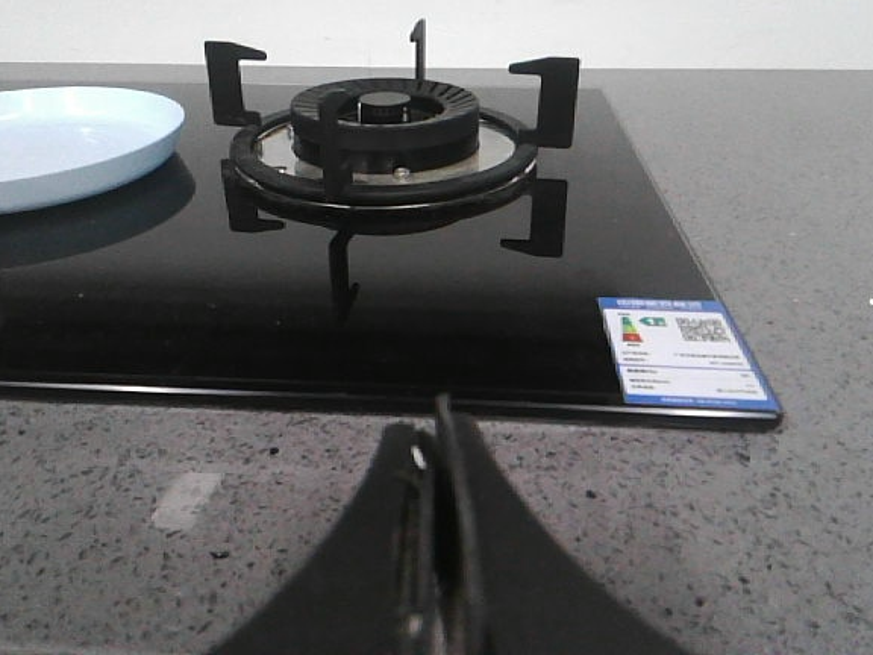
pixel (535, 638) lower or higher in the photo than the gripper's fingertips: Lower.
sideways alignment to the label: 8.6 cm to the right.
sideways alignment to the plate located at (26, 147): 23.5 cm to the left.
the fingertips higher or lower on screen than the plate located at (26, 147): Lower.
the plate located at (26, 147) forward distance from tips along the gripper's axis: 33.9 cm.
